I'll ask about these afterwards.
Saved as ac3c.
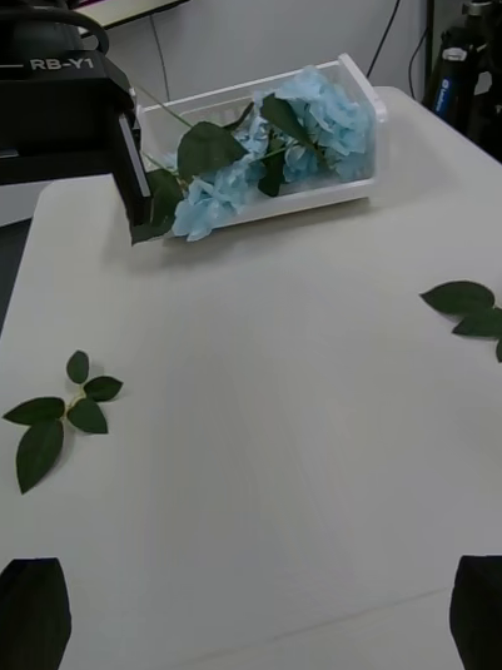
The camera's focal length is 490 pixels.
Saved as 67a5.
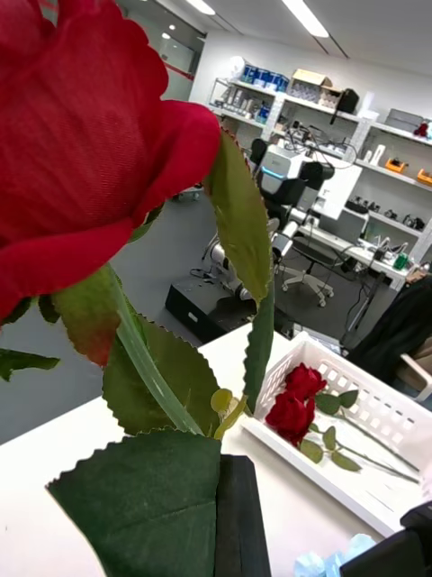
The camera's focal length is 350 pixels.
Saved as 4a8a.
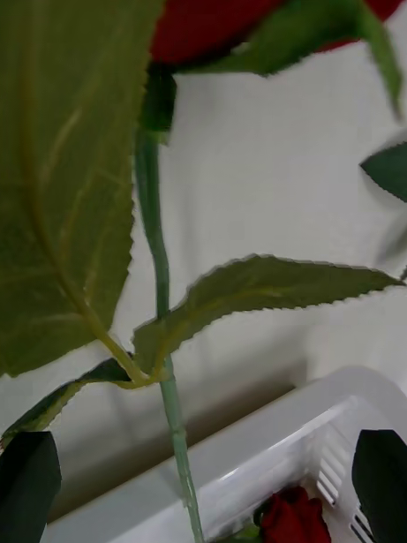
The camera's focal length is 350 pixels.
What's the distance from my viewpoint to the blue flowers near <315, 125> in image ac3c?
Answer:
approx. 64.9 cm
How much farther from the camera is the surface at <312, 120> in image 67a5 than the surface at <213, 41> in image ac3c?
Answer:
355.7 cm
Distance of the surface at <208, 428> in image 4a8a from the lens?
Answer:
approx. 22.5 cm
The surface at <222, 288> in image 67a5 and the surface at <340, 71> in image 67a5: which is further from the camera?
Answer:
the surface at <340, 71> in image 67a5
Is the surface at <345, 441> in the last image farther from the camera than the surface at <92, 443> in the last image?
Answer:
yes
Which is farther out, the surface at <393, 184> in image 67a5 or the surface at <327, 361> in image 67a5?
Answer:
the surface at <393, 184> in image 67a5
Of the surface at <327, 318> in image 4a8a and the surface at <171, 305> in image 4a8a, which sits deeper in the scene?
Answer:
the surface at <327, 318> in image 4a8a
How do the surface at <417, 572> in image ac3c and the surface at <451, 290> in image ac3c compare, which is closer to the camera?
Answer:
the surface at <417, 572> in image ac3c
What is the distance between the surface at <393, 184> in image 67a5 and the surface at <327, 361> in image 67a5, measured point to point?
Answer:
approx. 538.7 cm
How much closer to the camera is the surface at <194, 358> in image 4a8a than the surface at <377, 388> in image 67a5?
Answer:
57.0 cm
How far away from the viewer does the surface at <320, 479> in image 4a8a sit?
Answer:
approx. 30.1 cm
